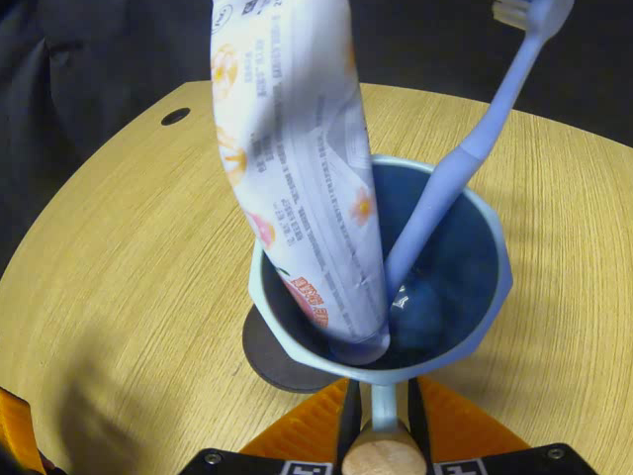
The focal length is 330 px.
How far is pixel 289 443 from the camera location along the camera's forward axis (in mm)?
80

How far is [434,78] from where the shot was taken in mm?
356

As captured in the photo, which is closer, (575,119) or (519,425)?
(519,425)

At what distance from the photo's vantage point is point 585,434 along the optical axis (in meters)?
0.13

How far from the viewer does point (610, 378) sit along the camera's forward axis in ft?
0.48

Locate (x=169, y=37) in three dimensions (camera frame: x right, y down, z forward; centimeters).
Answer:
(-28.2, -38.8, 40.3)

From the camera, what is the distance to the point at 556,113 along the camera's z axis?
0.977ft

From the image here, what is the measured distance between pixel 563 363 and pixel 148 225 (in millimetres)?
467

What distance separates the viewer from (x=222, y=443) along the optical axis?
0.645 ft

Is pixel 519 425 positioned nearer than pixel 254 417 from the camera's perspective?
Yes

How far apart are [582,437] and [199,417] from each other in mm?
310

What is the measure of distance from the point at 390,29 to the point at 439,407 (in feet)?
1.36

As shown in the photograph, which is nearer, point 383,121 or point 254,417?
point 254,417

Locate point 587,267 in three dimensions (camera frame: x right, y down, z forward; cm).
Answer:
(24.7, 3.2, 21.2)

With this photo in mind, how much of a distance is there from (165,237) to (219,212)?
75mm

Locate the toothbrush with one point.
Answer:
(470, 149)

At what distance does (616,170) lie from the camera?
261 mm

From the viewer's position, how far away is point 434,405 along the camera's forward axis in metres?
0.10

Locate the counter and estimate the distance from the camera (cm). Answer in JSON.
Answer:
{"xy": [614, 273], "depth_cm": 19.9}

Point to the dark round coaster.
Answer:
[272, 357]

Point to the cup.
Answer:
[480,273]

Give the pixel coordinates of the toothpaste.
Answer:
(297,135)
